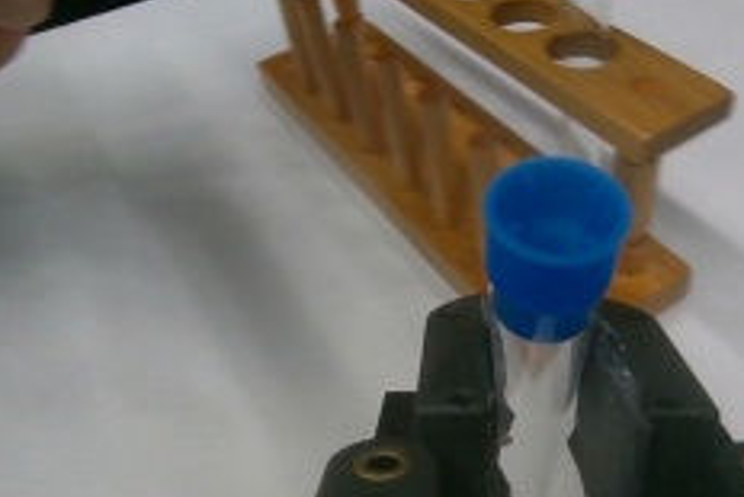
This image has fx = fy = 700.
Where is the blue cap at x=559, y=213 relative to the wooden rack at x=357, y=84 in the image, left or right? -> right
Which way, closer to the camera or farther from it, must the blue cap at x=559, y=213 be carried to arrive at the wooden rack at x=357, y=84? -> farther
